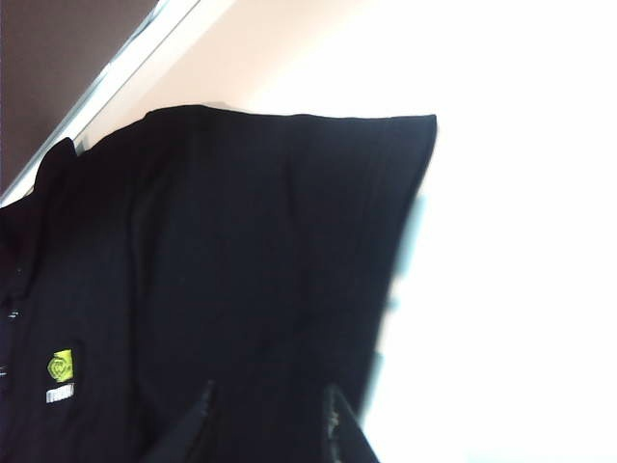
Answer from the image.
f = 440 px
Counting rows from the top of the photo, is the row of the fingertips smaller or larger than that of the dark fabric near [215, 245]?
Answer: larger
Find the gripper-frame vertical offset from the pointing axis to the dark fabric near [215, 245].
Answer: down by 3.3 centimetres
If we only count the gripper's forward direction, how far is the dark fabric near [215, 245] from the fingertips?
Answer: 11.0 centimetres
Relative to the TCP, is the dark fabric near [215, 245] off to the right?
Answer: no
